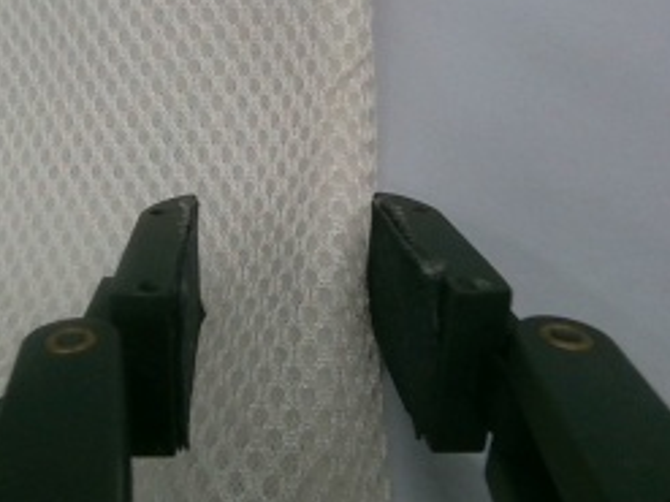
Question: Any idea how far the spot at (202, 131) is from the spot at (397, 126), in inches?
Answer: Approximately 1.6 in.

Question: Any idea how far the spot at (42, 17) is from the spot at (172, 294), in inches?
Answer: Approximately 4.2 in.

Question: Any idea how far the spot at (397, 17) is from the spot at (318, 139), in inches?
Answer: Approximately 1.8 in.

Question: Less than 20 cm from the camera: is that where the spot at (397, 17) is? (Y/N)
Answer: Y

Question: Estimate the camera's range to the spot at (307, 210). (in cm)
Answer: I'd say 10.3 cm.

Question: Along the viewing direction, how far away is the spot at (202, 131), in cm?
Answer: It's about 11.9 cm away.

